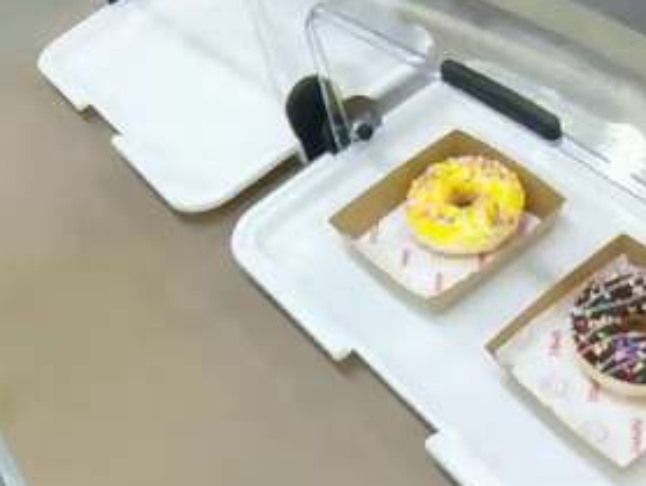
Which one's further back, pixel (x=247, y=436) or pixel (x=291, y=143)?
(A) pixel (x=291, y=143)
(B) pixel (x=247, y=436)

(A)

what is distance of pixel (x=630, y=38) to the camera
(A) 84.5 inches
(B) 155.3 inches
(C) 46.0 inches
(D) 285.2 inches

(A)

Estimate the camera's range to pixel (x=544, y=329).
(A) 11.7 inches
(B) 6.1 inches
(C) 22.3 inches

(C)

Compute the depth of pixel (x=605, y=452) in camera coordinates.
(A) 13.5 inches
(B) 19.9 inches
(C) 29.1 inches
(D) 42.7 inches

(B)

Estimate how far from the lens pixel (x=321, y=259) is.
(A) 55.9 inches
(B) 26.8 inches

(B)

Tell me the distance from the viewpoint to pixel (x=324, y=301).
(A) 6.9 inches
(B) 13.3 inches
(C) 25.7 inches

(C)

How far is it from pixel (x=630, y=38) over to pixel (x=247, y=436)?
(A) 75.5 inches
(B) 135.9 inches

(A)

